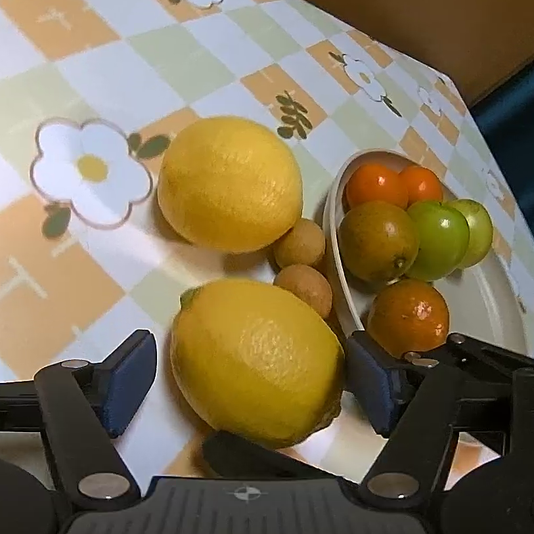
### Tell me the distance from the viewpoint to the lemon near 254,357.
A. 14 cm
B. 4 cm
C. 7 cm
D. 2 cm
A

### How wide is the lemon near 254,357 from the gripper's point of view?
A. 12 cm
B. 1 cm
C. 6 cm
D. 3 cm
C

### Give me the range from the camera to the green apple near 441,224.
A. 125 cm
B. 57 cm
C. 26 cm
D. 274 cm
C

